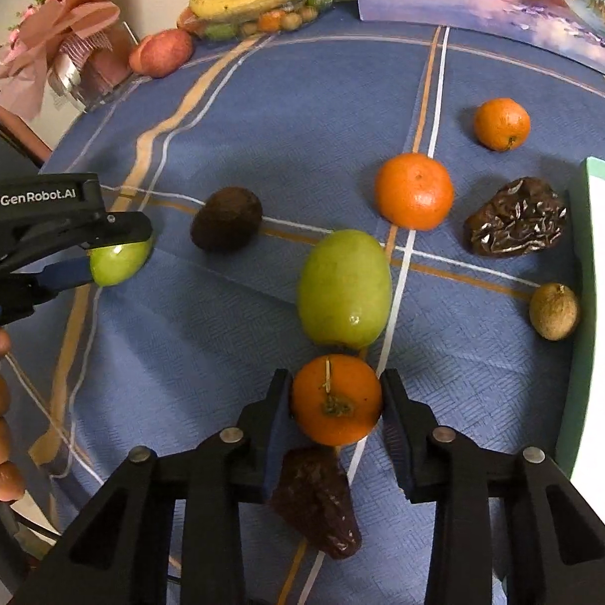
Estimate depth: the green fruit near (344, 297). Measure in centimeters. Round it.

approx. 11 cm

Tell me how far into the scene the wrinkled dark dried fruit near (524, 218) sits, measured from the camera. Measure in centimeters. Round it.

approx. 12 cm

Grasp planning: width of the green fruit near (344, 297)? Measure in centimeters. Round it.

approx. 4 cm

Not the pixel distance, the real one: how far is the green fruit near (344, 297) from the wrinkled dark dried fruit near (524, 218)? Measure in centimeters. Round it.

approx. 9 cm

